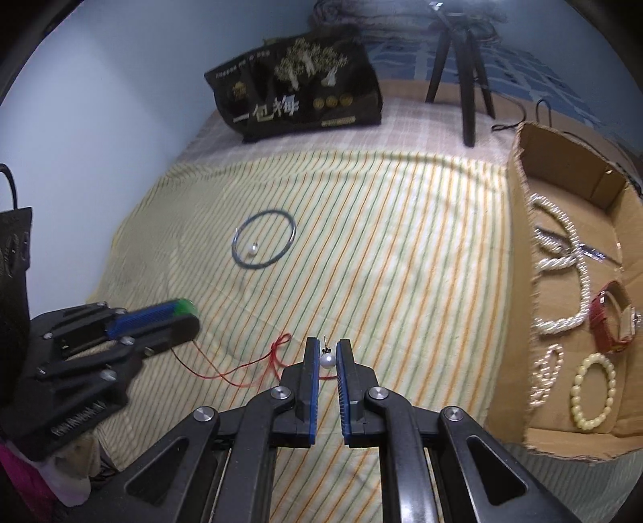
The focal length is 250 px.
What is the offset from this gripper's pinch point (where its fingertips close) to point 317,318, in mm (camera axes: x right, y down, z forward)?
(-6, -7, 58)

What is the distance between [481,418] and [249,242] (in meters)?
0.253

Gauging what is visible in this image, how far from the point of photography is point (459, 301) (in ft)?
0.528

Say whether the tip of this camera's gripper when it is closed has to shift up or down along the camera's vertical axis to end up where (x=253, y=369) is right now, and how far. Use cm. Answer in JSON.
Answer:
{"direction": "down", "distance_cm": 3.6}

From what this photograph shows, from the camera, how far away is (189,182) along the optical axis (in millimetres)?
343

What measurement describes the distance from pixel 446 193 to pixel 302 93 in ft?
0.756

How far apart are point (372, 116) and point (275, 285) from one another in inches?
10.02

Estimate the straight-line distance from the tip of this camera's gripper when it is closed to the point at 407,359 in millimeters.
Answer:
64

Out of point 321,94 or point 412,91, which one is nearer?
point 321,94

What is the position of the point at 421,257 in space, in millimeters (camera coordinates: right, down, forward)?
(77, -17, 185)

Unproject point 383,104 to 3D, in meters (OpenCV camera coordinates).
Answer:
(0.093, -0.276, 0.310)

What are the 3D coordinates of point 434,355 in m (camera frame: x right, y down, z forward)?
(0.075, 0.051, 0.151)

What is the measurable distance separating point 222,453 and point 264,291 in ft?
0.521

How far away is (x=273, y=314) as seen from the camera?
0.200 metres

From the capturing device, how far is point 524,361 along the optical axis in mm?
86

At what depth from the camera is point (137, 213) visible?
1.185ft

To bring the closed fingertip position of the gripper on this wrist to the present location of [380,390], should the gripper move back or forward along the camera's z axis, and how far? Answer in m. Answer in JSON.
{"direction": "back", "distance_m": 0.049}

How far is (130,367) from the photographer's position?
87 millimetres

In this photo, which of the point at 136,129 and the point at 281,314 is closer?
the point at 281,314

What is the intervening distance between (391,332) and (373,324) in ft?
0.048

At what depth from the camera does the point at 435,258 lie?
18.2 centimetres

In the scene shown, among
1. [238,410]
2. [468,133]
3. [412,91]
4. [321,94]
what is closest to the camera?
[238,410]

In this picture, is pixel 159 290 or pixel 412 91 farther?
pixel 412 91

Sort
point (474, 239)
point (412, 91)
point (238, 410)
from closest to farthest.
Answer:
point (238, 410), point (474, 239), point (412, 91)

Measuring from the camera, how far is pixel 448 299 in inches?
6.46

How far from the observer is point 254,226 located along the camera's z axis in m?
0.252

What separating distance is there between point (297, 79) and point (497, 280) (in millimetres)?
326
